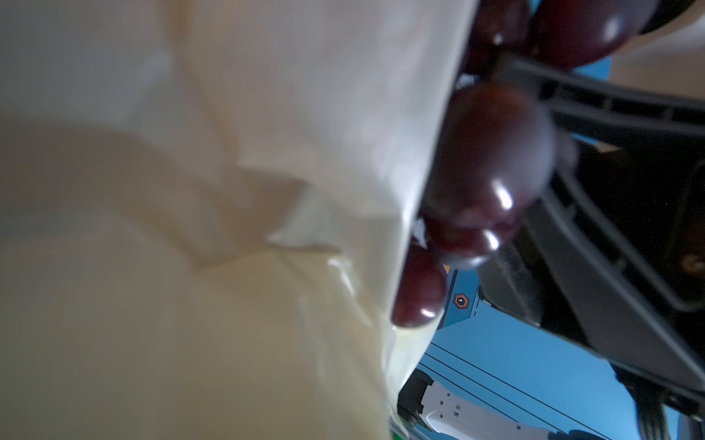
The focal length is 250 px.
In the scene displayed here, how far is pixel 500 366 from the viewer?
2.285 feet

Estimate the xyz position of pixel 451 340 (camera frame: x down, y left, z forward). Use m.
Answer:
(0.365, -0.333, 0.774)

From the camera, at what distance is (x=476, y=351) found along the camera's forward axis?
28.91 inches

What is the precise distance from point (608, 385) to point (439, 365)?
1.263 feet

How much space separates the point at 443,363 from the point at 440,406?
38.9 cm

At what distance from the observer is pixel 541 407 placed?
635 mm

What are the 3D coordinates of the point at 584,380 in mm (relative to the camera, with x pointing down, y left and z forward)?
(377, -586, 604)

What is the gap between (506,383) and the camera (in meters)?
0.681

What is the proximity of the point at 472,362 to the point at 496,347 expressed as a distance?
82 millimetres

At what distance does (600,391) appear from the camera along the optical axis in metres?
0.586

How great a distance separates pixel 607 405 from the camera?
0.576 m

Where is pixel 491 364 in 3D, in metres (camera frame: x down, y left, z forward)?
(0.400, -0.419, 0.709)

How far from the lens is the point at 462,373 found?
741 mm

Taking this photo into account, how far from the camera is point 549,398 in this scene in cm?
63.0

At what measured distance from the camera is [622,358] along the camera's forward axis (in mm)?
70
